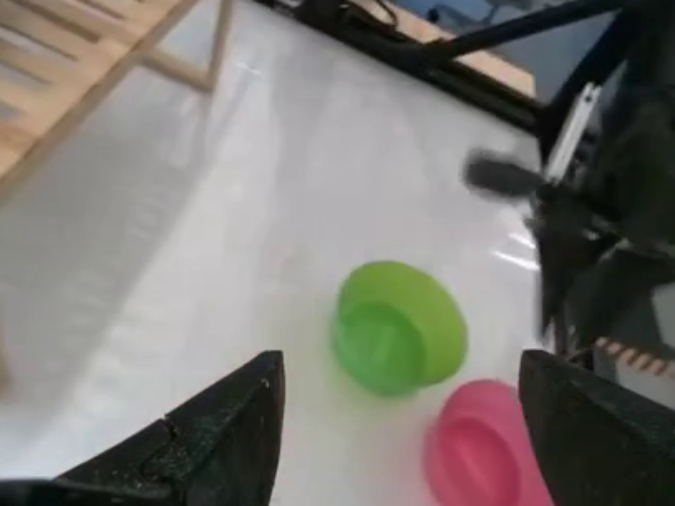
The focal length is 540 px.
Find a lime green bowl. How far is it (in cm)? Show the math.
Pixel: (400, 329)
Edge pixels: (372, 262), (419, 388)
Size in the image = √((419 − 372)² + (388 − 262)²) = 134 px
Physical size ≈ 11.7 cm
Distance = focal length × physical size / size in the image = 540 × 11.7 / 134 = 47.1 cm
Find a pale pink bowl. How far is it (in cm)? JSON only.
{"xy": [480, 467], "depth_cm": 44.5}
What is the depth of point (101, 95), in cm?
30.3
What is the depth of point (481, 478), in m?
0.44
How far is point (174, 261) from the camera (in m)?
0.46
